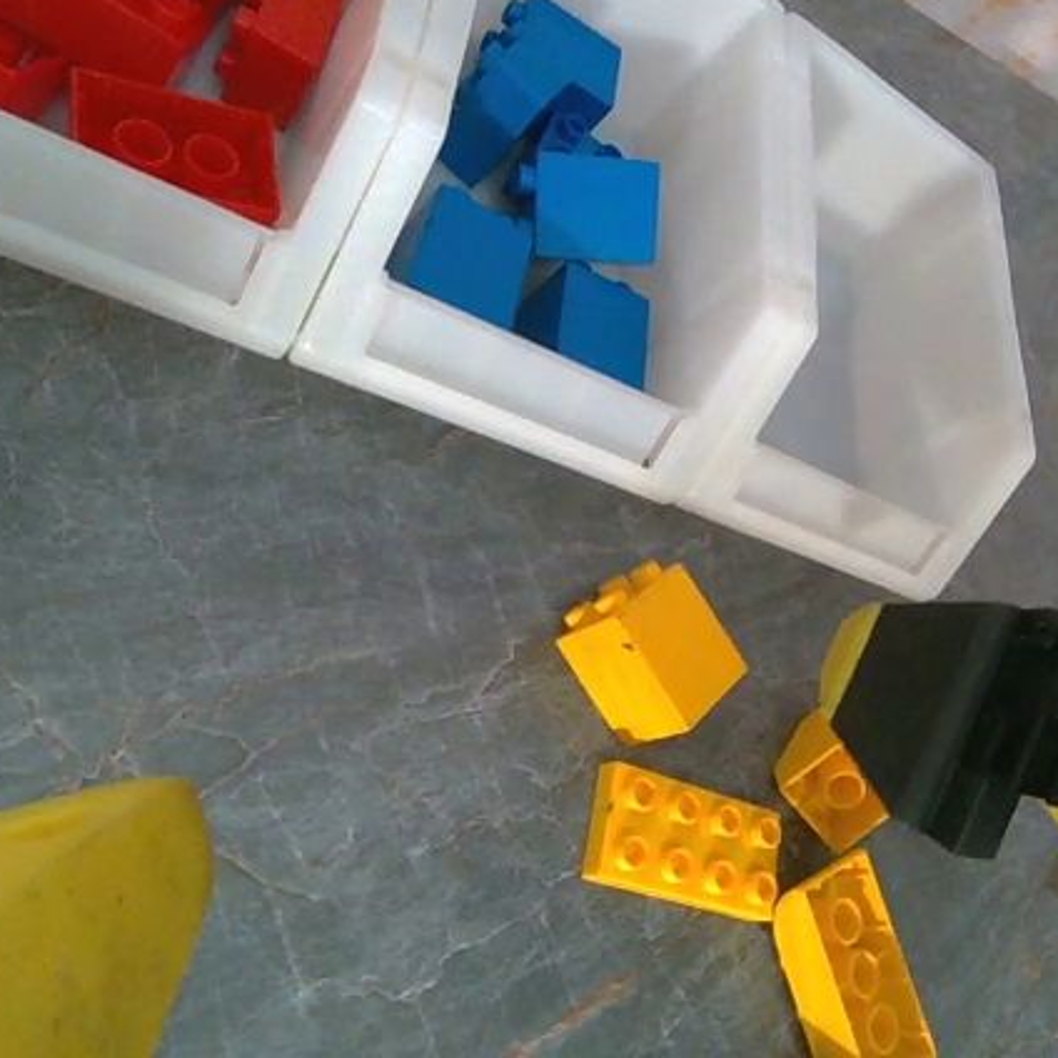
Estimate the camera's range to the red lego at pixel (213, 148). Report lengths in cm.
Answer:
25.3 cm
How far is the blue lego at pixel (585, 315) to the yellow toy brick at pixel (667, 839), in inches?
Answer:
6.1 in
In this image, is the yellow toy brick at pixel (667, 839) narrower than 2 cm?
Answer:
no
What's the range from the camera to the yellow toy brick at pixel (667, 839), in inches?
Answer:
11.0 in
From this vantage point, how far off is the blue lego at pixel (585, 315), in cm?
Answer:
29.8 cm
